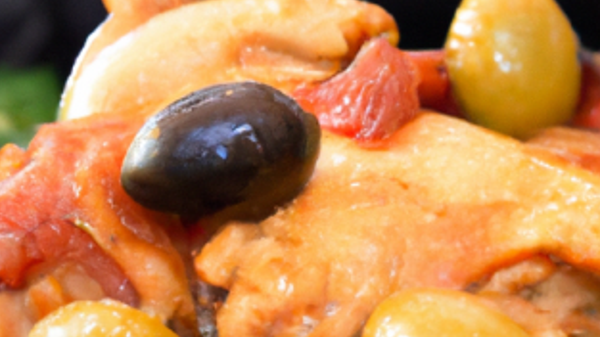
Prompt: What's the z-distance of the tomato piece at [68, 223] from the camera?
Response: 231 millimetres

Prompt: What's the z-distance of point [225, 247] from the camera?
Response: 223 millimetres

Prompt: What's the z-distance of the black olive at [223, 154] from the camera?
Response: 214 millimetres

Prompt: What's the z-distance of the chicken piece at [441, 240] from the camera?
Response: 224 millimetres

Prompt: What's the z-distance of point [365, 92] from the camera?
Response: 237 millimetres

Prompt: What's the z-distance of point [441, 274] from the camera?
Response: 223 millimetres

